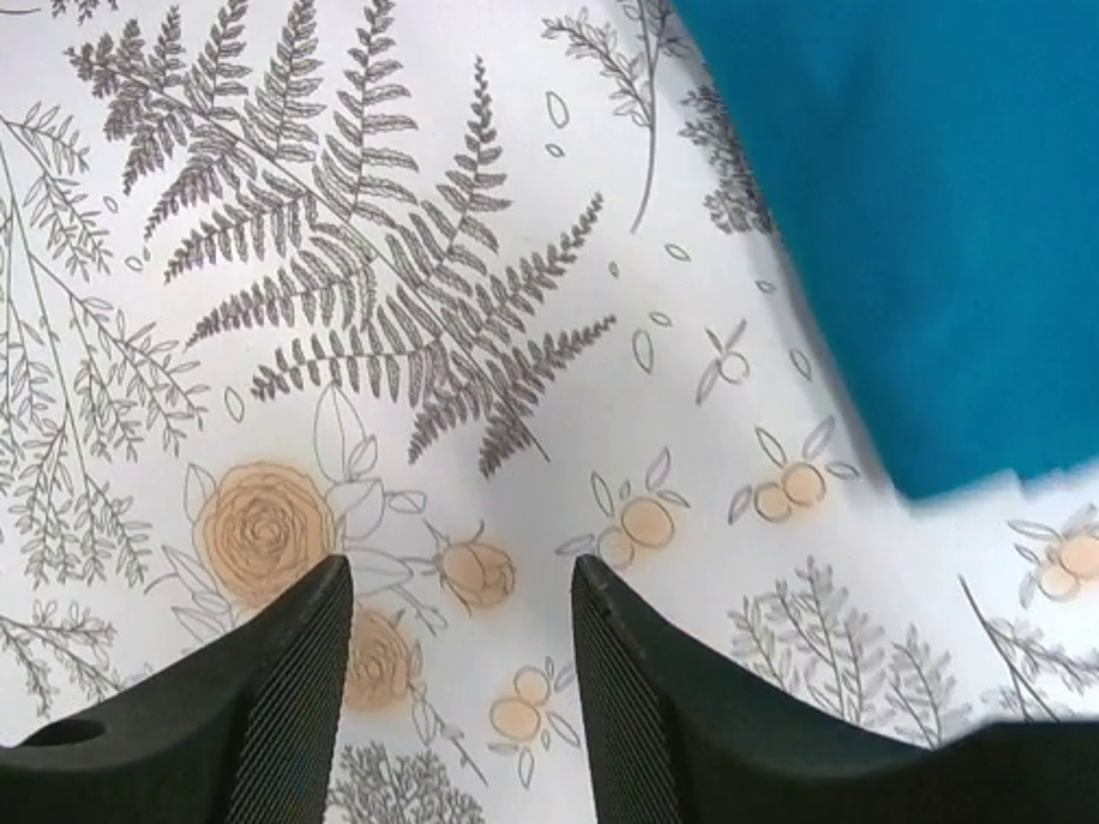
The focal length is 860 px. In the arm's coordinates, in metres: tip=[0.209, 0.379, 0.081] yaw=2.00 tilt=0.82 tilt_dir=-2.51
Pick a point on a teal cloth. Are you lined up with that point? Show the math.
Teal cloth: at (943, 97)
Going straight down, the gripper lands at: (519, 523)
Offset right in the image ≈ 0.087 m
Offset up in the image ≈ 0.089 m
Image right, in the arm's axes = (cos(yaw), sin(yaw)) = (cos(2.00), sin(2.00)) = (-0.416, 0.909)
Image up, in the arm's axes = (-sin(yaw), cos(yaw)) = (-0.909, -0.416)
Move = offset right × image right + offset up × image up = 0.087 × (-0.416, 0.909) + 0.089 × (-0.909, -0.416) = (-0.117, 0.042) m
New position = tip + move = (0.209, 0.379) + (-0.117, 0.042) = (0.092, 0.421) m
Length of the move = √((-0.117)² + 0.042²) = 0.124 m
Lined up (within 0.02 m)? 0.124 ≥ 0.02, so no
